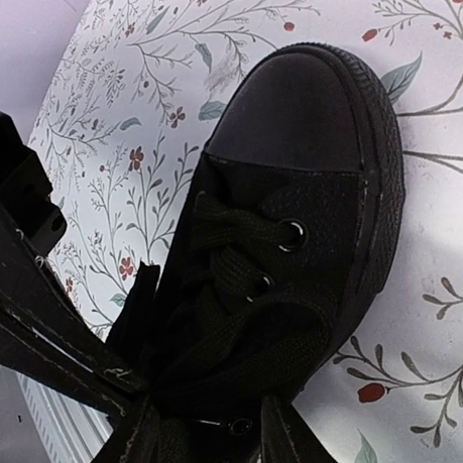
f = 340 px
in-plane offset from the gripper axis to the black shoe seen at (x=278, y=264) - 0.7 in right and 1.5 in up.
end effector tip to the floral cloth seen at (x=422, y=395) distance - 2.9 in.
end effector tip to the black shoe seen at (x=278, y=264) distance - 1.8 in.
